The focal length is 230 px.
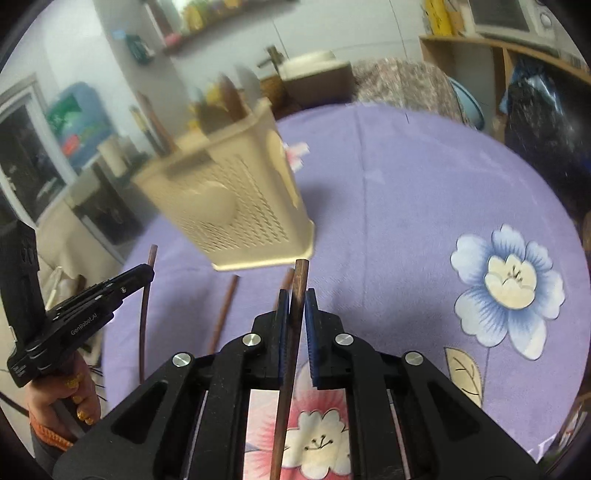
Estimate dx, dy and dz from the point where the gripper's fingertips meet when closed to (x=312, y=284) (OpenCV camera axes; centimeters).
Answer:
(1.4, 0.8, 8.6)

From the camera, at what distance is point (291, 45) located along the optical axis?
795 millimetres

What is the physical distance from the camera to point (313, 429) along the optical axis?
124 mm

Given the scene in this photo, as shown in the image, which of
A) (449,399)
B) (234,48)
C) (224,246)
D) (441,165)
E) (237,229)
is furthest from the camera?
(234,48)

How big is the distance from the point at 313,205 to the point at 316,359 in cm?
23.8

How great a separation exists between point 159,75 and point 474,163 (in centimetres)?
126.8

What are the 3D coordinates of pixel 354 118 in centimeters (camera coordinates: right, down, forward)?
(12.7, -26.1, 43.5)

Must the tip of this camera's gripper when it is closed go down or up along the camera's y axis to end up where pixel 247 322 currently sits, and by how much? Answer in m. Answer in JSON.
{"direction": "down", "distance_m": 0.047}

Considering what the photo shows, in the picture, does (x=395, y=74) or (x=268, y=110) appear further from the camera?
(x=395, y=74)

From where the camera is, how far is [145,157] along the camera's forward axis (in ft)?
2.608

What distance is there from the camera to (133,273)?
0.158m

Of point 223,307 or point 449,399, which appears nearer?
point 449,399

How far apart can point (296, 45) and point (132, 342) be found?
4.028ft

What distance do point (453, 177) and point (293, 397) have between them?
0.995 feet

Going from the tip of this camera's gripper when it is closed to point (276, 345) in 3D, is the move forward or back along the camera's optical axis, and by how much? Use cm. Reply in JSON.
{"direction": "back", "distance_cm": 5.2}

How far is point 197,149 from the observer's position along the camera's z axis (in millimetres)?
145

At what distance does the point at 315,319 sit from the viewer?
0.307 ft

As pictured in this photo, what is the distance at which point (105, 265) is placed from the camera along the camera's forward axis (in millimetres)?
862

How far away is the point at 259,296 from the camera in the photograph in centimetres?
22.7

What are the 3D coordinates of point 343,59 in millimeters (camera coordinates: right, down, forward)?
(228, -863, 827)

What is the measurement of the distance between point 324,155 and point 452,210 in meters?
0.235

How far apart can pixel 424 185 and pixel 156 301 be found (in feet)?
1.300

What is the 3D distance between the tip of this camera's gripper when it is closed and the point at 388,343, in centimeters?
8.7

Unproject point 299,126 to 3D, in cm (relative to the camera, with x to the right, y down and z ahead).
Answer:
(0.8, -26.6, 49.3)

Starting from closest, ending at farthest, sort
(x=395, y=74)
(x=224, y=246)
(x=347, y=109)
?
(x=224, y=246)
(x=347, y=109)
(x=395, y=74)

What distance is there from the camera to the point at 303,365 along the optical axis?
16.5 cm

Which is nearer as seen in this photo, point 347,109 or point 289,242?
point 289,242
